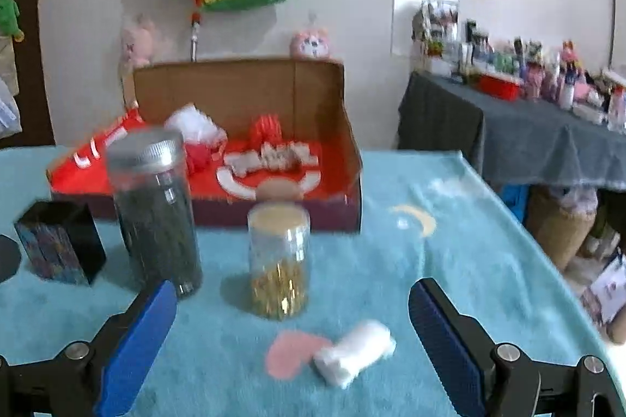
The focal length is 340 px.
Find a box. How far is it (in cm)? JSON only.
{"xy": [234, 90], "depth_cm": 52.2}
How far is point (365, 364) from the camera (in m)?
0.185
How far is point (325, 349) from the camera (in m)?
0.191
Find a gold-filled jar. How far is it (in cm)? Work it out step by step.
Position in the image: (279, 228)
Edges: (249, 261), (308, 261)
Size in pixels = 308 − 249 = 59 px
Actual size ≈ 3.9 cm
Distance from the camera = focal length × actual size / size in pixels = 340 × 3.9 / 59 = 22.5 cm
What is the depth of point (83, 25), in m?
1.268
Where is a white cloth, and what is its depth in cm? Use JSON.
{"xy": [370, 341], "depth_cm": 19.2}
